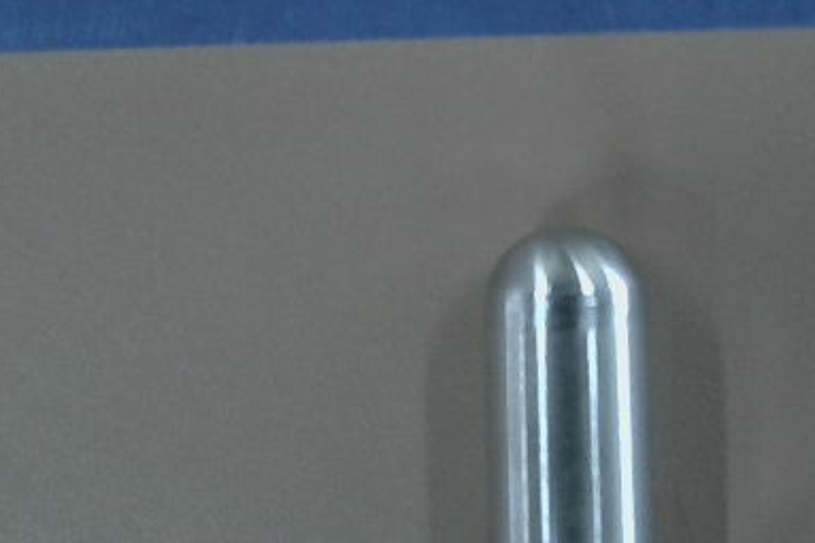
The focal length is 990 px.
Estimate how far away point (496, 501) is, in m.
0.16
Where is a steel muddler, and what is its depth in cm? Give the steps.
Position in the image: (575, 467)
Edges: (498, 458), (647, 454)
Apparent size = sqrt((647 - 498)^2 + (458 - 454)^2) = 149 px
Real size ≈ 2.4 cm
Depth = focal length * real size / apparent size = 990 * 2.4 / 149 = 15.9 cm
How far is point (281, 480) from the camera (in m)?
0.17
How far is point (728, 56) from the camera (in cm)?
16.0
